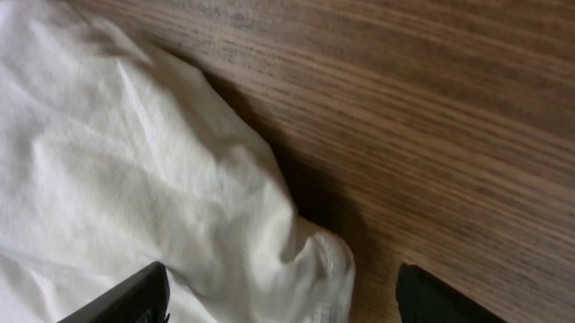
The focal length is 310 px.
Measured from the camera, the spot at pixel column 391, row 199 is 10.8 centimeters away.
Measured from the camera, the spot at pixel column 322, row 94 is 11.0 centimeters away.
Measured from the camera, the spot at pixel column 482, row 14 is 9.1 centimeters away.
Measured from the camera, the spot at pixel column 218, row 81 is 12.3 centimeters away.
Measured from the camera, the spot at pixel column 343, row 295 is 9.6 centimeters away.
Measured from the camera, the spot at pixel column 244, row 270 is 9.4 centimeters away.
